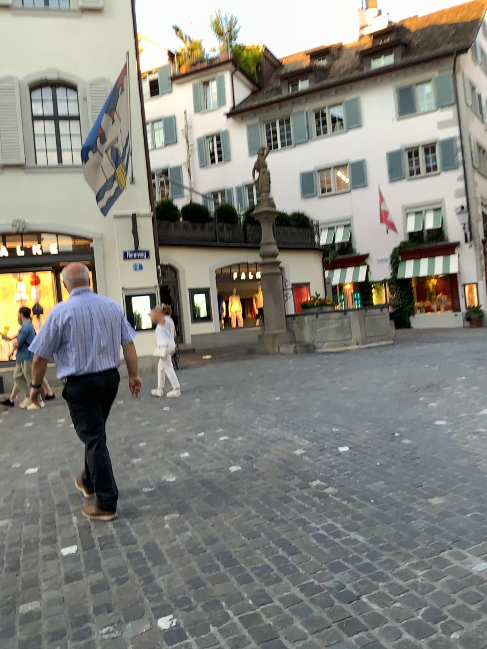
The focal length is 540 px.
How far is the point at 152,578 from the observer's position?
2.72 metres

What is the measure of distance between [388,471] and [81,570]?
2.21m

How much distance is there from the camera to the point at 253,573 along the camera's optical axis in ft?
8.80

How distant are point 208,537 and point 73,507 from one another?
4.09ft

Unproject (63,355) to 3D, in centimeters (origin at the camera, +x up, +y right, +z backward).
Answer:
(-24, -117, -352)

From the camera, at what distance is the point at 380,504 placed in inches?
132

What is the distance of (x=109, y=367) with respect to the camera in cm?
358

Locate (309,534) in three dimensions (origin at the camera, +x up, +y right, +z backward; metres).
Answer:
(-1.22, 0.38, -3.03)

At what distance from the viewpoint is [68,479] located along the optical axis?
4.48 m

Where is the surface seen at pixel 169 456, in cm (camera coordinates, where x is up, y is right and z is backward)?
(-124, -64, -480)

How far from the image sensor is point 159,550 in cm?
301

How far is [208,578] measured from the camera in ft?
8.76

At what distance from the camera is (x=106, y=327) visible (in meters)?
3.58

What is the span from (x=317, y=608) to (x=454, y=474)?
185cm

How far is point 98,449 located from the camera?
3.55 metres

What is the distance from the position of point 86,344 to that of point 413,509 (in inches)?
89.8
